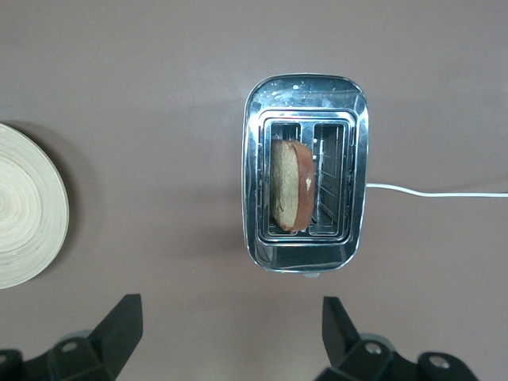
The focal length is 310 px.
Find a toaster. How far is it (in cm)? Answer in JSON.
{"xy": [318, 110], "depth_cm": 36.1}
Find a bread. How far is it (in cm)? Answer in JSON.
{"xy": [291, 164], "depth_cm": 34.6}
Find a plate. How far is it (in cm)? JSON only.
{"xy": [34, 202], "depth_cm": 55.0}
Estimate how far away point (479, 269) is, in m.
0.600
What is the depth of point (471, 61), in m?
0.532
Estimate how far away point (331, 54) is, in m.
0.526
